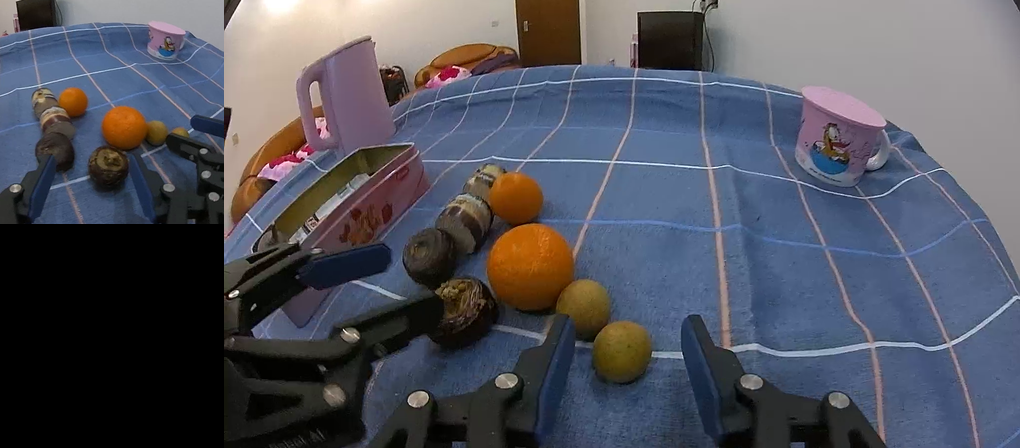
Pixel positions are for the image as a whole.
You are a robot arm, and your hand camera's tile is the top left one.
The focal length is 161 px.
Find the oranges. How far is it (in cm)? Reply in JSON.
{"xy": [124, 126], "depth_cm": 14.9}
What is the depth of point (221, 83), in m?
0.270
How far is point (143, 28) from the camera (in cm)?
41.2
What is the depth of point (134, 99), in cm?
22.8
